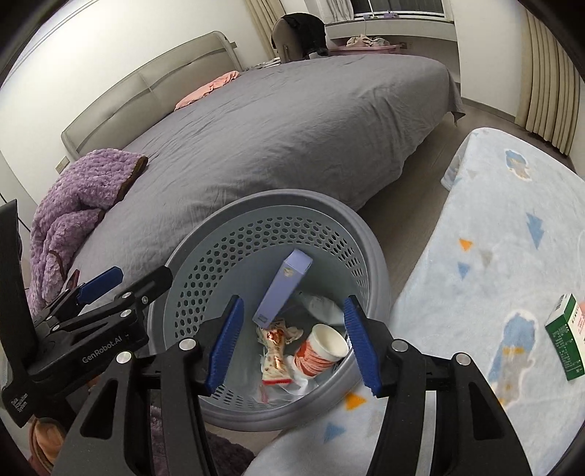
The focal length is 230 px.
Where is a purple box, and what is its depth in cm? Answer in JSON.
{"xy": [295, 266], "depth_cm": 32.0}
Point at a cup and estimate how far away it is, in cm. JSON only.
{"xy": [324, 348], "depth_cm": 32.1}
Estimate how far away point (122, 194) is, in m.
0.504
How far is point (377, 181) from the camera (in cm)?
56.0
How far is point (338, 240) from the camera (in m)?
0.258
